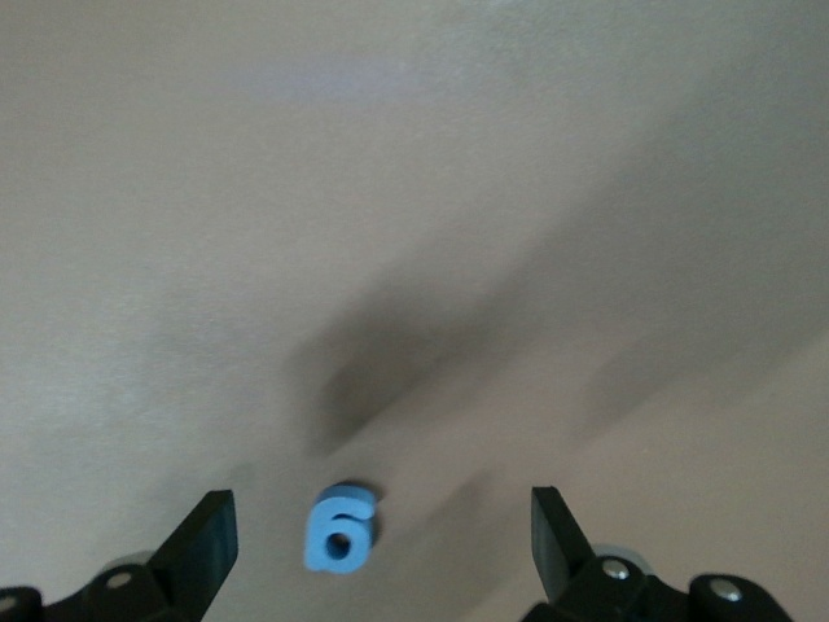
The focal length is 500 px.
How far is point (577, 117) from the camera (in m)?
0.161
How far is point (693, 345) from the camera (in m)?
0.179
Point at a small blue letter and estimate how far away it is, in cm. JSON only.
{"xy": [341, 529], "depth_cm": 18.4}
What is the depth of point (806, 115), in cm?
16.2
